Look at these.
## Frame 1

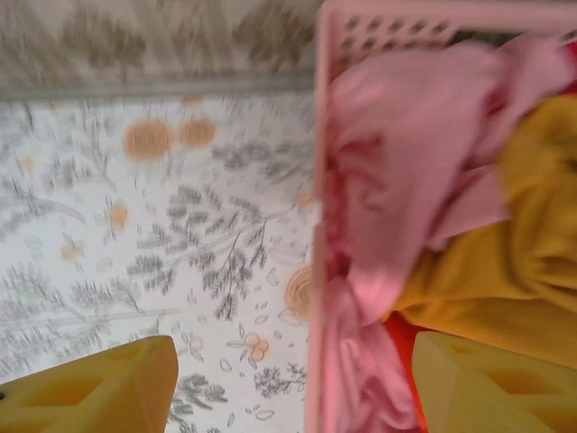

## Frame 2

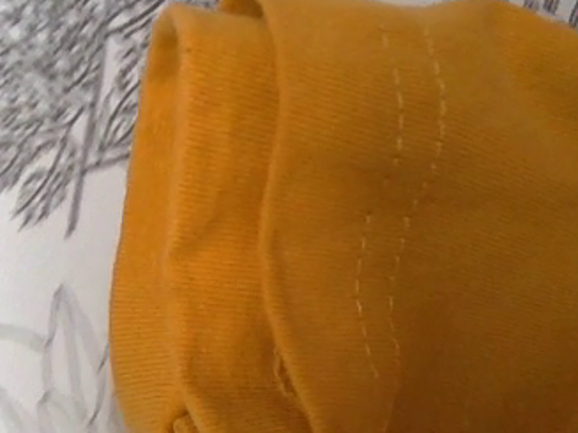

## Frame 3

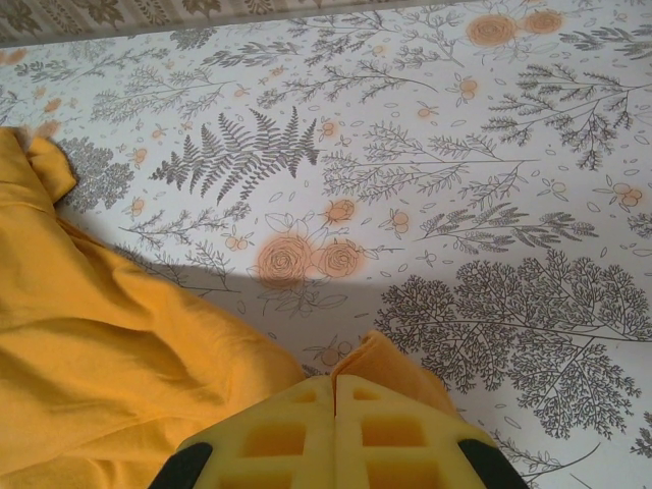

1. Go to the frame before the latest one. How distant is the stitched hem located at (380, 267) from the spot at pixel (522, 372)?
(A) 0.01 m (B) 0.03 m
(B)
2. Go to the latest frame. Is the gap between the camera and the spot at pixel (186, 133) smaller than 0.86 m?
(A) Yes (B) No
(A)
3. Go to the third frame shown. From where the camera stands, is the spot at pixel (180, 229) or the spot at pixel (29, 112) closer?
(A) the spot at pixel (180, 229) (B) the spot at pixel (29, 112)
(A)
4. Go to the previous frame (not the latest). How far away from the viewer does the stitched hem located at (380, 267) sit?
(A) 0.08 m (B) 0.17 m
(A)
